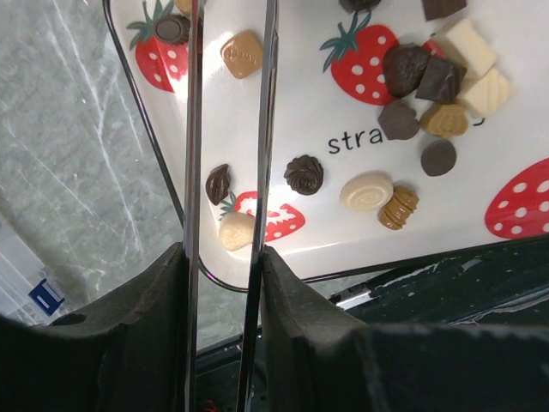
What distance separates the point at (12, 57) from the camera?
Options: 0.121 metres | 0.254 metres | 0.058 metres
0.254 metres
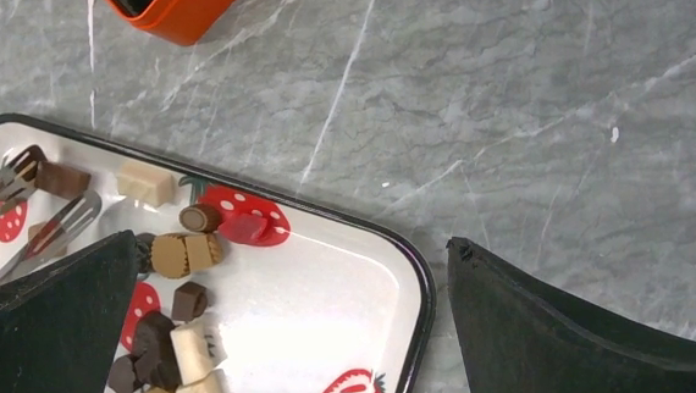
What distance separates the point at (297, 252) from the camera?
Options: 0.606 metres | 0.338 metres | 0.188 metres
0.338 metres
